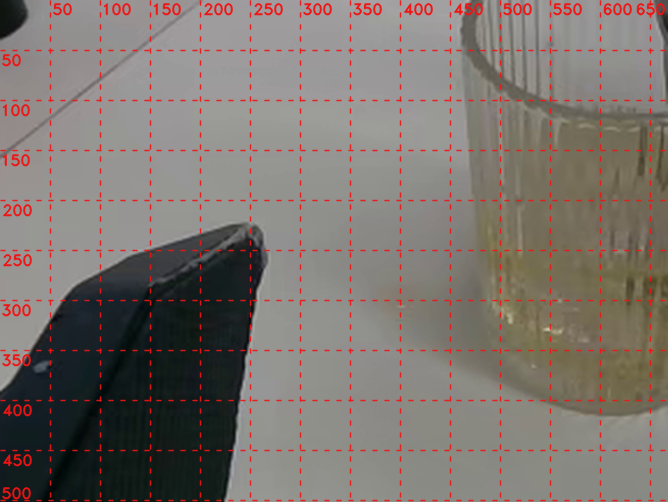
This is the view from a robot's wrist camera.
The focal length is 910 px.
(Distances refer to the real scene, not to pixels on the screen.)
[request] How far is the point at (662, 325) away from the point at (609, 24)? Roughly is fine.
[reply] My estimate is 73 millimetres.
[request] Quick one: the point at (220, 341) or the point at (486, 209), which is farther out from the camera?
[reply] The point at (486, 209) is further away.
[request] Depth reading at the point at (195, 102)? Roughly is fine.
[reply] It's about 340 millimetres away.
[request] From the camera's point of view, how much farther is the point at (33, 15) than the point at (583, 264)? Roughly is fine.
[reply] Roughly 214 millimetres farther from the camera.
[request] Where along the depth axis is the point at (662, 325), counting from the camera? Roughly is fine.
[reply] The point at (662, 325) sits about 201 millimetres away.
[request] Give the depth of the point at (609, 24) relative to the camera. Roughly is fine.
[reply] The depth is 209 millimetres.
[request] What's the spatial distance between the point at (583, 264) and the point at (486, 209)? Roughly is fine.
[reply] Around 27 millimetres, point to point.
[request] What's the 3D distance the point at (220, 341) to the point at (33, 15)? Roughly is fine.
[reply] Roughly 349 millimetres in a straight line.
